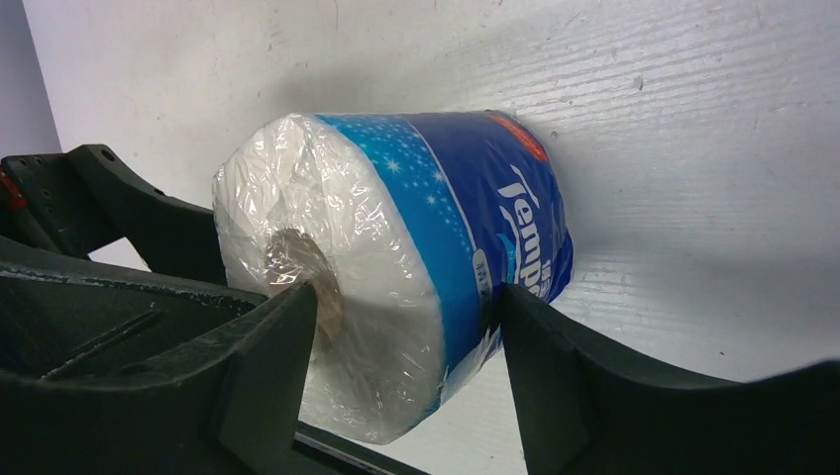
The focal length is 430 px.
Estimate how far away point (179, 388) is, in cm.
6.1
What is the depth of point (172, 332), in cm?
14.0
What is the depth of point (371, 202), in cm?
11.0
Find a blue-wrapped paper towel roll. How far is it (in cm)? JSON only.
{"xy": [397, 208], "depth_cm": 10.9}
